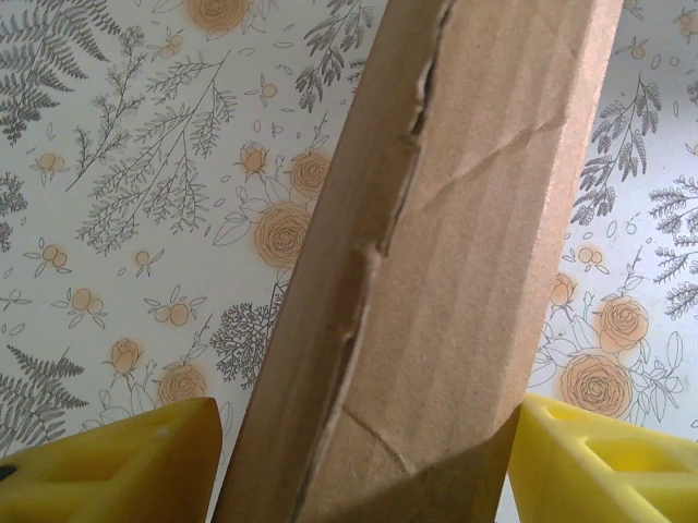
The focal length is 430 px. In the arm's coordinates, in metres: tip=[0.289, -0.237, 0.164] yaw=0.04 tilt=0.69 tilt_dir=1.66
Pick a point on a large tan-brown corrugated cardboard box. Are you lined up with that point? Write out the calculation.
Large tan-brown corrugated cardboard box: at (458, 272)
Spot straight below the gripper: (360, 417)
Gap right in the picture ~ 0.019 m
Gap up in the picture ~ 0.027 m
Picture right, in the arm's axes = (cos(yaw), sin(yaw)) = (cos(0.04), sin(0.04)) = (0.999, 0.040)
Picture up, in the arm's axes = (-sin(yaw), cos(yaw)) = (-0.040, 0.999)
Move = gap right * picture right + gap up * picture up = 0.019 * (0.999, 0.040) + 0.027 * (-0.040, 0.999) = (0.018, 0.028) m
Target = tip + move = (0.289, -0.237) + (0.018, 0.028) = (0.307, -0.209) m
Length of the move = sqrt(0.018**2 + 0.028**2) = 0.033 m
Lined up (within 0.02 m)? 0.033 >= 0.02, so no
